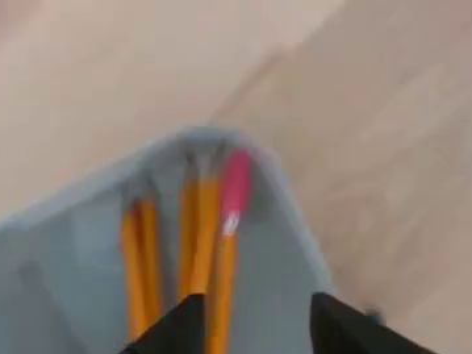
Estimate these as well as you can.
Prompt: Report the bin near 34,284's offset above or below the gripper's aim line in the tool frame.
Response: Move the gripper 35 mm down.

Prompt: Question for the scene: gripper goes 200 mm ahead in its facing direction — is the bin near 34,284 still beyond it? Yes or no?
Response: no

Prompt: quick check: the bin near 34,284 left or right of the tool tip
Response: Left, that's it.

